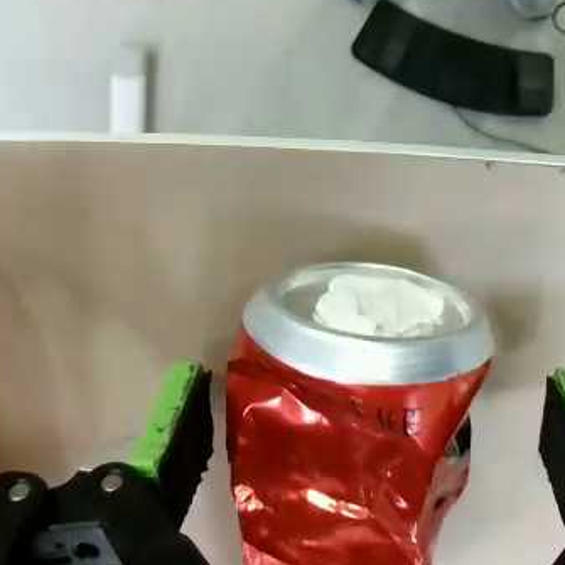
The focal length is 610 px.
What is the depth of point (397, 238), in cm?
14.6
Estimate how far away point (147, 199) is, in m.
0.139
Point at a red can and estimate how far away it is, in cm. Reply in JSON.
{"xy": [348, 427], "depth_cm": 11.3}
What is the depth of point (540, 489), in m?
0.173
